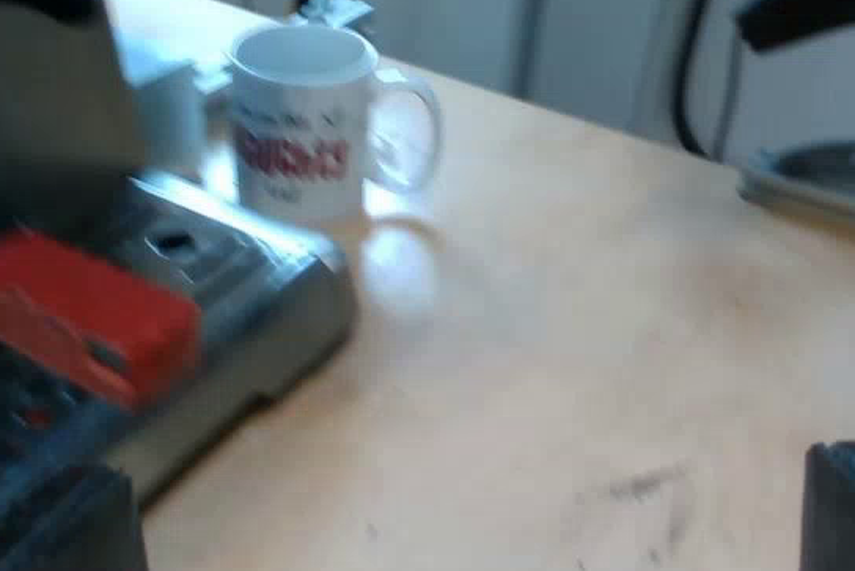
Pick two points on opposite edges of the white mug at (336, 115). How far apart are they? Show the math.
Actual size ≈ 11.1 cm
Edges: (334, 29), (339, 217)
Size in pixels = sqrt((339 - 334)^2 + (217 - 29)^2) = 188 px
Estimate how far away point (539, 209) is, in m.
0.595
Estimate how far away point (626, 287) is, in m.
0.539
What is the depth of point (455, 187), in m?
0.607
